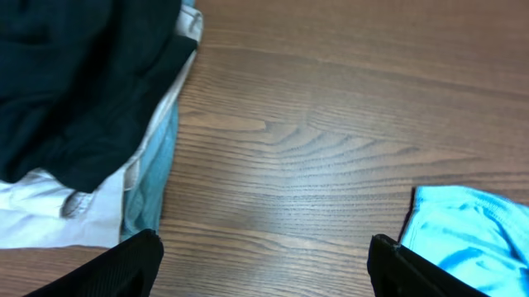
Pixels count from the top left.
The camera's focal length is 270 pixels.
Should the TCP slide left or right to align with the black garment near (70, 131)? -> Left.
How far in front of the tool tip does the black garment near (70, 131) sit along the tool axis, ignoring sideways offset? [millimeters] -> Approximately 113 mm.
